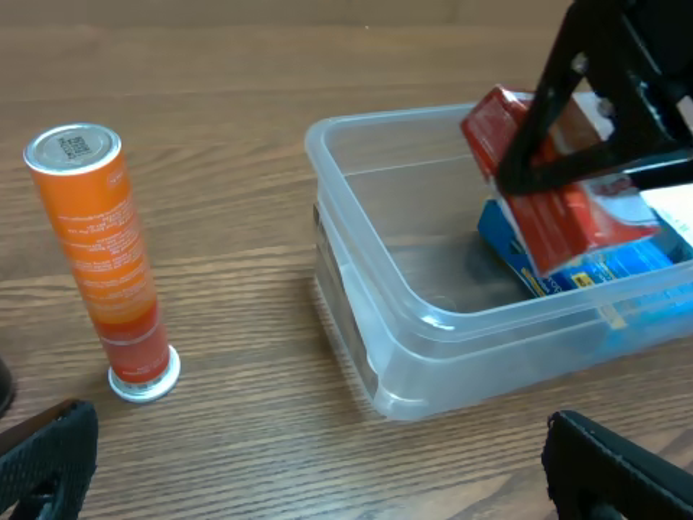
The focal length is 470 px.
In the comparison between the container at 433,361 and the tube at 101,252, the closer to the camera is the tube.
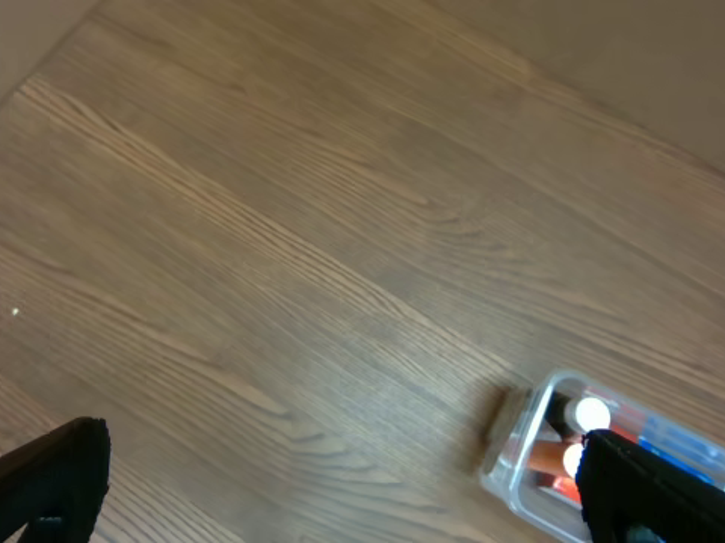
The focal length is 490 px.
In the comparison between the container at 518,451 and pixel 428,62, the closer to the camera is the container at 518,451.
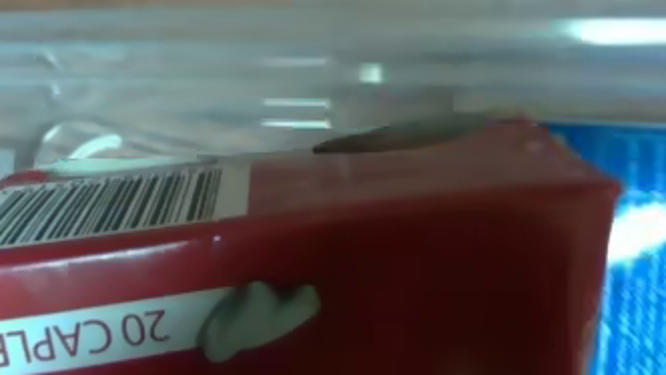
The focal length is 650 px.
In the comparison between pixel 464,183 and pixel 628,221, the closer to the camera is pixel 464,183.
